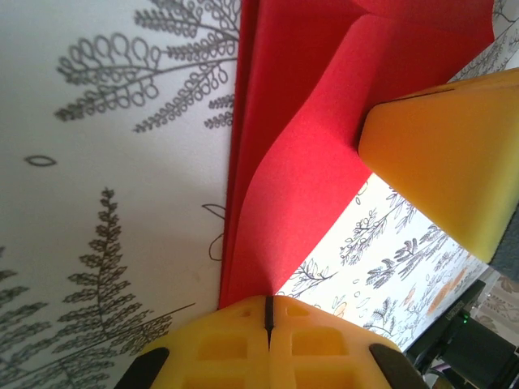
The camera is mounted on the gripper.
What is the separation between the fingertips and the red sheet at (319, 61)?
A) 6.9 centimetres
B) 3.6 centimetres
A)
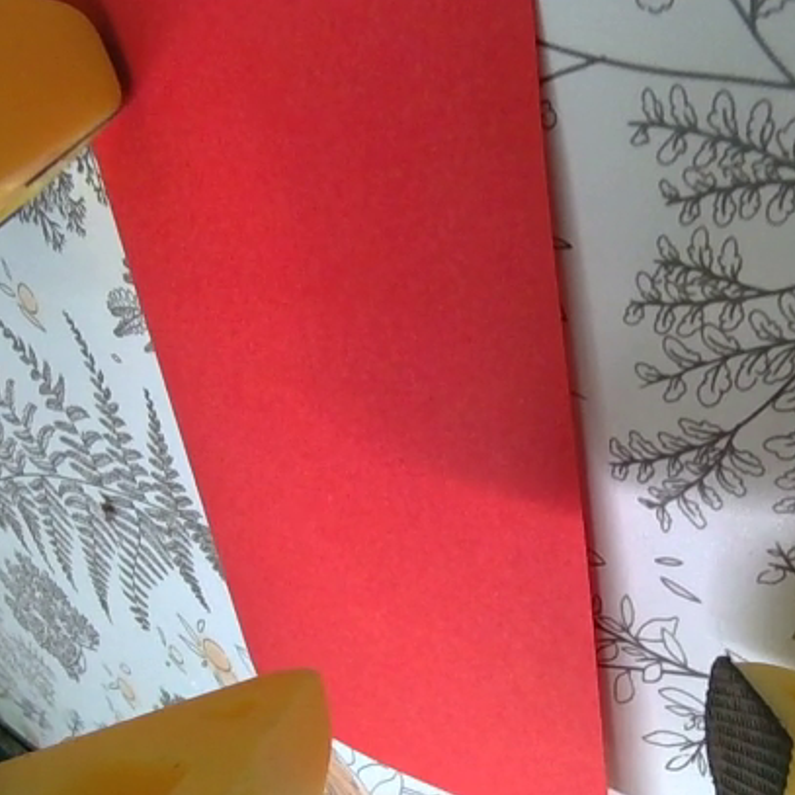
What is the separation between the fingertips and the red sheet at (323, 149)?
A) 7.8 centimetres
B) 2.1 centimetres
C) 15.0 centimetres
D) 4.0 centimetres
A)
